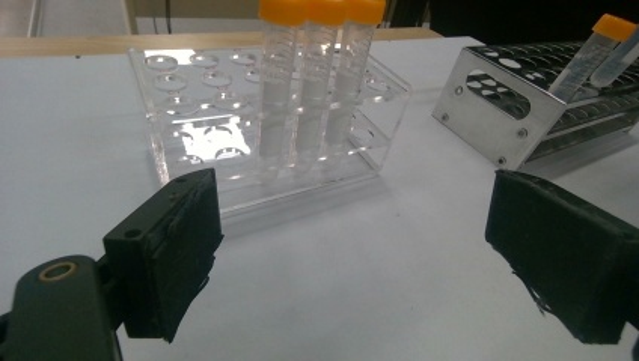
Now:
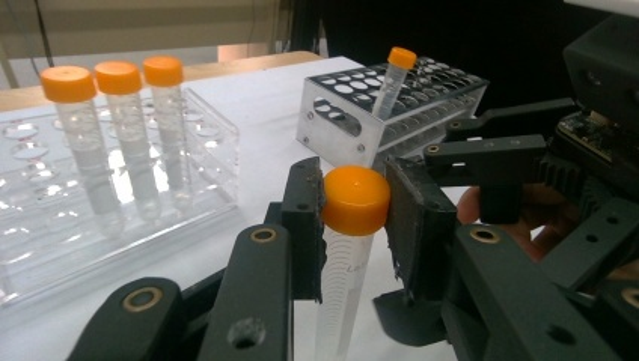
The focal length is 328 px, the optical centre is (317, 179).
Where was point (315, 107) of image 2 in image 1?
[467, 82]
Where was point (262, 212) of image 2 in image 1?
[406, 186]
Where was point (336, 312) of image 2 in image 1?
hidden
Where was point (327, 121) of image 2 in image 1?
[481, 98]
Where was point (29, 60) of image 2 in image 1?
[151, 20]
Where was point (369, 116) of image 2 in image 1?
[547, 96]
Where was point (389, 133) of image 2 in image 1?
[560, 120]
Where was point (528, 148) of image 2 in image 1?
moved
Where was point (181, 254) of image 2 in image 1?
[327, 214]
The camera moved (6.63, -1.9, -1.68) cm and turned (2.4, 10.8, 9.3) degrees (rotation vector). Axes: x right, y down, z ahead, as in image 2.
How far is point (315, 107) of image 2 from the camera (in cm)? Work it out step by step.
Match in image 1: (467, 82)
Lens distortion: small
Without the rotation = (467, 82) rotated by (-2.4, -10.8, -9.3) degrees = (381, 86)
Parallax in x = 381 - 315 = 66 px
Pixels from centre = 381 - 317 = 64 px
Depth = (focal length * move right - pixels from centre * move ahead) / parallax = (328 * 6.63 - 64 * (-1.68)) / 66 = (2174.64 - (-107.52)) / 66 = 2282.16 / 66 = 34.6 cm
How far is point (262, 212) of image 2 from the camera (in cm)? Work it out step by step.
Match in image 1: (406, 186)
Lens distortion: small
Without the rotation = (406, 186) rotated by (-2.4, -10.8, -9.3) degrees = (343, 190)
Parallax in x = 343 - 262 = 81 px
Pixels from centre = 343 - 317 = 26 px
Depth = (focal length * move right - pixels from centre * move ahead) / parallax = (328 * 6.63 - 26 * (-1.68)) / 81 = (2174.64 - (-43.68)) / 81 = 2218.32 / 81 = 27.4 cm
